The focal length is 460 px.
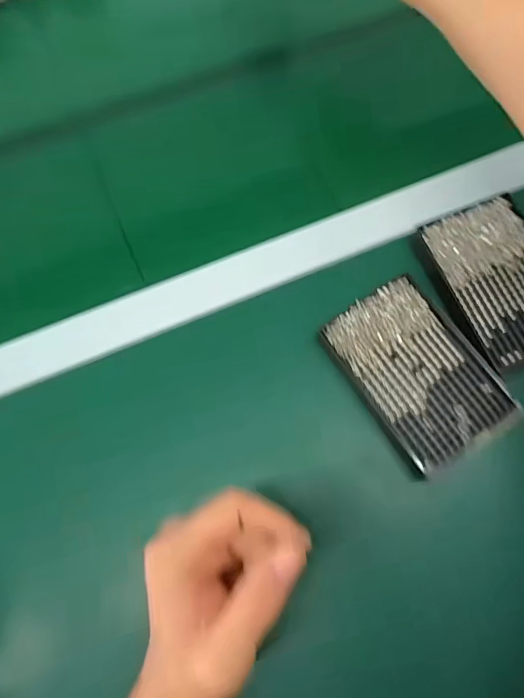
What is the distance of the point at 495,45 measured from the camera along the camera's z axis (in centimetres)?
28.0

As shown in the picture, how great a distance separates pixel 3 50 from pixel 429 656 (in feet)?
2.675

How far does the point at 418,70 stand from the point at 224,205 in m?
0.265

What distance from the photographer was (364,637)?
0.349 meters

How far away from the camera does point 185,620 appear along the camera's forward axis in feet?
0.773

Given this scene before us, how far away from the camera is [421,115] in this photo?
496 mm

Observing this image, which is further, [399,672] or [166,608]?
[399,672]

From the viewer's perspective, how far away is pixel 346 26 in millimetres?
499

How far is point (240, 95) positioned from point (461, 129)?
0.255 meters

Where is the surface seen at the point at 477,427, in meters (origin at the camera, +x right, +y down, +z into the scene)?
(0.159, 0.057, 0.320)

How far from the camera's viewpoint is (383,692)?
0.330 metres

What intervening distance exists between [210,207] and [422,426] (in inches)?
14.92

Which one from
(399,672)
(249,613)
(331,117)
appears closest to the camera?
(249,613)

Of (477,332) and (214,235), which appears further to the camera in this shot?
(214,235)

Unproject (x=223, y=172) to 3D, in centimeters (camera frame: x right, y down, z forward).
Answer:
(-4.1, -21.5, 56.6)

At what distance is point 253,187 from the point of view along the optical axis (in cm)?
57.6

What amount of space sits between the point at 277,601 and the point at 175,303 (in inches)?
11.33

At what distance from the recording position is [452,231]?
0.362m

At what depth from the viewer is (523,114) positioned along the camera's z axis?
0.936ft

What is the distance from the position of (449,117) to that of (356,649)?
1.688 feet

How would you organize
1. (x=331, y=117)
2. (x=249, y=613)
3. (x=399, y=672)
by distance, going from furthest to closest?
(x=331, y=117) > (x=399, y=672) > (x=249, y=613)

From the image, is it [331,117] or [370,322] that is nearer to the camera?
[370,322]

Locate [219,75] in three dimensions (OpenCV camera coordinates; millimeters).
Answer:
(-44, -315, 536)
